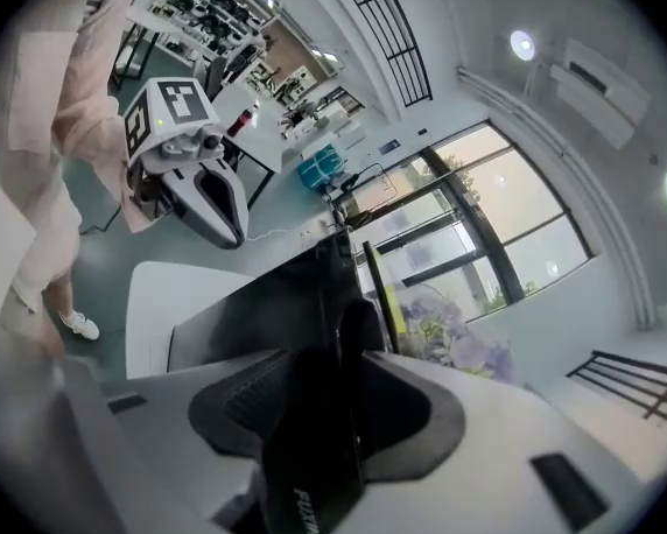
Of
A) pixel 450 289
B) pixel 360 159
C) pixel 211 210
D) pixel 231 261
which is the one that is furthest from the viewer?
pixel 360 159

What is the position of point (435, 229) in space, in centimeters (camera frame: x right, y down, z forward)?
(184.4, -68.2, 288.3)

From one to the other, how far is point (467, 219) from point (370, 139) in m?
2.895

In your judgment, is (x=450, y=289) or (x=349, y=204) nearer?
(x=450, y=289)

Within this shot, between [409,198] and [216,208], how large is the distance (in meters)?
3.691

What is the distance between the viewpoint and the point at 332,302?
4.10 inches

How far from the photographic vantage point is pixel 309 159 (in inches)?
131.07

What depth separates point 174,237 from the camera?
0.990 metres

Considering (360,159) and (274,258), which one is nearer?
(274,258)

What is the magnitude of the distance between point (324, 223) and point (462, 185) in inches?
109.07

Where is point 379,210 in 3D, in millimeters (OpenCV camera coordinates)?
(960, -1178, 3496)

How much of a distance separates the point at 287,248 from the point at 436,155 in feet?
11.712

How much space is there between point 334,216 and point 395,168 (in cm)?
176.2

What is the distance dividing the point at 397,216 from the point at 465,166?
1778mm

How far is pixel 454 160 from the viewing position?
9.348ft

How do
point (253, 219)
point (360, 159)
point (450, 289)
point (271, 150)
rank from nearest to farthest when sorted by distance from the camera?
point (271, 150) < point (253, 219) < point (450, 289) < point (360, 159)

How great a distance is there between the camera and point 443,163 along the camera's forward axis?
9.579 feet

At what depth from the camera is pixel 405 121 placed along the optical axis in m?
3.274

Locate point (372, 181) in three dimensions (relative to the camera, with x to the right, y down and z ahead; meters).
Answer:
(0.892, -1.948, 3.706)

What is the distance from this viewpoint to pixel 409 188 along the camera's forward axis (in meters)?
3.241

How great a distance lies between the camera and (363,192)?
378.2 centimetres

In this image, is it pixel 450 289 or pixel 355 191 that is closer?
pixel 450 289

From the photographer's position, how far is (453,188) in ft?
9.102
